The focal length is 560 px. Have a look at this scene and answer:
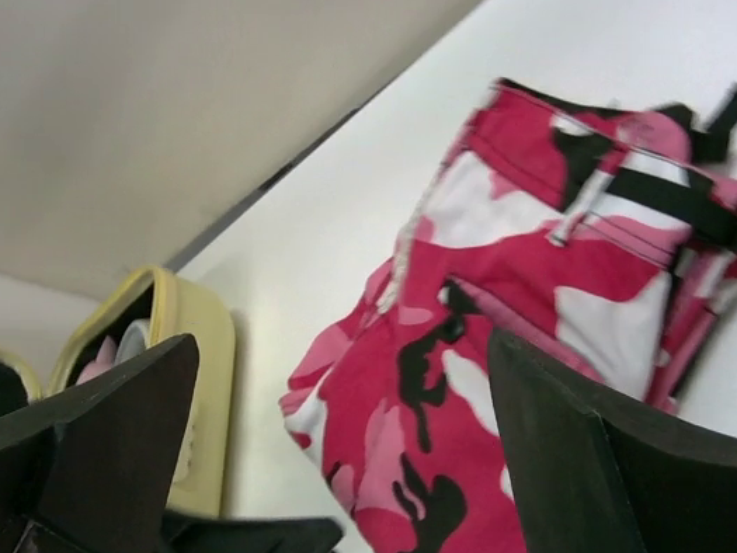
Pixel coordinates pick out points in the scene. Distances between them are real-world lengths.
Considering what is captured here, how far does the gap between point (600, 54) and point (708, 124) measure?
11.3 centimetres

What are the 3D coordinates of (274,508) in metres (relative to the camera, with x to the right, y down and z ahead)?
(-0.083, 0.204, 0.485)

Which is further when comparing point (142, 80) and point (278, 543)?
point (142, 80)

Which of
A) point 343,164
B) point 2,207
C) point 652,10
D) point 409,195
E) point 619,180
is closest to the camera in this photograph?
point 619,180

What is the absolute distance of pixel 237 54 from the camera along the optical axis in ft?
1.93

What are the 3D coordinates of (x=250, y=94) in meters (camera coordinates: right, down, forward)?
(-0.137, -0.211, 0.638)

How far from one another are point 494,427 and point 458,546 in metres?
0.06

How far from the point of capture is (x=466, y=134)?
366 mm

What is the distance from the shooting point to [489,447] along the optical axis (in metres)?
0.29

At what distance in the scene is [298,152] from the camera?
71.6 cm

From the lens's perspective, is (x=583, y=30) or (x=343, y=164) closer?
(x=583, y=30)

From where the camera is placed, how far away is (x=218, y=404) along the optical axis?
532 mm

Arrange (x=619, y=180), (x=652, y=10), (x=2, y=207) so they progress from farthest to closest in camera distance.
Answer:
1. (x=2, y=207)
2. (x=652, y=10)
3. (x=619, y=180)

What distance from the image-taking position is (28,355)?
80.7cm

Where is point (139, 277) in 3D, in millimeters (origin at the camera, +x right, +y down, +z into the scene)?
(-274, 1, 658)

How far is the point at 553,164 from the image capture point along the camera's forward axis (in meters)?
0.31

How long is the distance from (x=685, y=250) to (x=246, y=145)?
0.57 m

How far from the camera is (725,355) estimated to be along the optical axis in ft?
0.86

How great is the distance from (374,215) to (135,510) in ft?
1.43

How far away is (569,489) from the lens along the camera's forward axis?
0.308 ft

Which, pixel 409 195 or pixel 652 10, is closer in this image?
pixel 652 10

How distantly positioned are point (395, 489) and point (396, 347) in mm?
89

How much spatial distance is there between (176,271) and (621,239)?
77.9 centimetres
